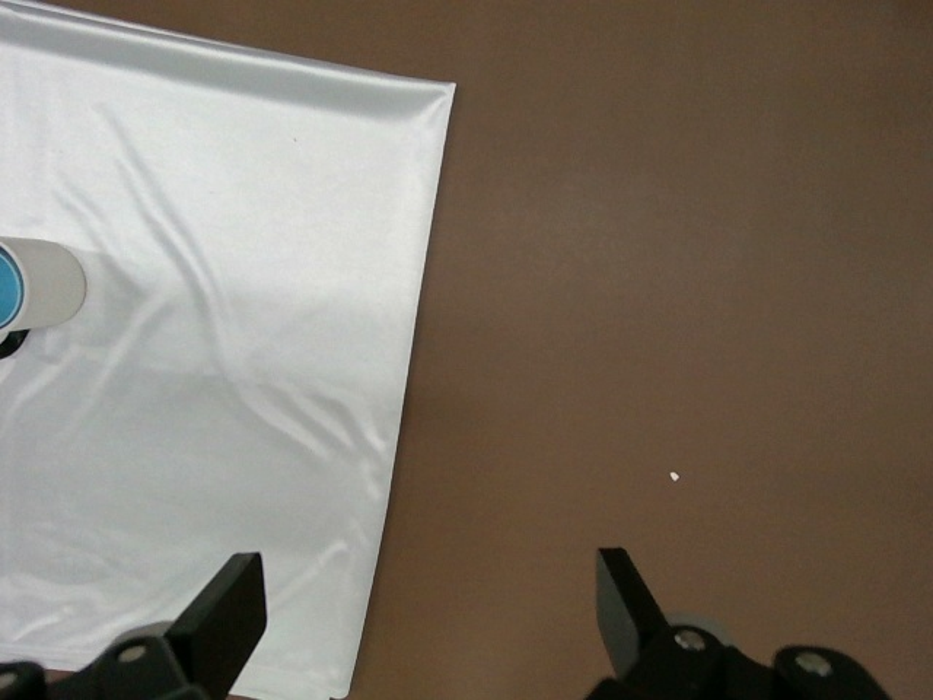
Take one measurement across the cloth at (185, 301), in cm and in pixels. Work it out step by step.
True size ≈ 63.7 cm
Opposite edges: (134, 624), (227, 45)
Size in pixels = √((227 − 134)² + (624 − 45)²) = 586 px
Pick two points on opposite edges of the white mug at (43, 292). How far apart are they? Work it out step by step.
True size ≈ 8.3 cm
Opposite edges: (43, 241), (43, 325)
Size in pixels = 325 − 241 = 84 px
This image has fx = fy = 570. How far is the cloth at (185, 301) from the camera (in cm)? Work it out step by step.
Depth = focal length × true size / size in pixels = 570 × 63.7 / 586 = 62.0 cm
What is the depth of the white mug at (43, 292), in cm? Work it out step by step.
Depth = focal length × true size / size in pixels = 570 × 8.3 / 84 = 56.3 cm
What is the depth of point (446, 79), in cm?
55.3
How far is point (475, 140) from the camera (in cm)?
56.2
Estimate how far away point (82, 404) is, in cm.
60.3
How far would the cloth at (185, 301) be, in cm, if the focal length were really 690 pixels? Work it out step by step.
Depth = focal length × true size / size in pixels = 690 × 63.7 / 586 = 75.0 cm
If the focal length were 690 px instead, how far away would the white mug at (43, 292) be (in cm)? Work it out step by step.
Depth = focal length × true size / size in pixels = 690 × 8.3 / 84 = 68.2 cm
